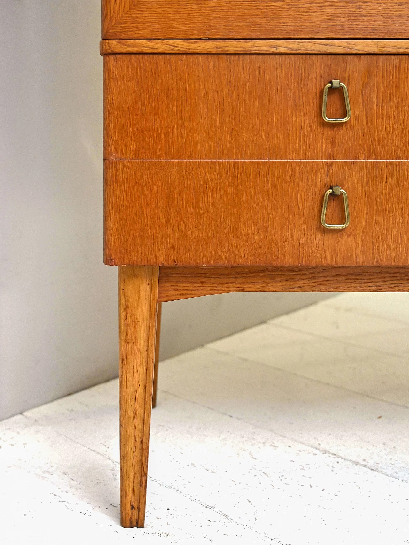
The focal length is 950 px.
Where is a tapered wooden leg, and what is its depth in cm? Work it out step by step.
Position in the image: (135, 384)
Endpoints: (131, 526), (139, 266)
Apparent span = sqrt((139 - 131)^2 + (526 - 266)^2) = 260 px
Actual span ≈ 32.0 cm
Distance = focal length * actual span / apparent span = 950 * 32.0 / 260 = 116.9 cm
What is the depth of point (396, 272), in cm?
116.0
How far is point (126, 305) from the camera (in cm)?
114.8
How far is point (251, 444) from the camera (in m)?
1.409
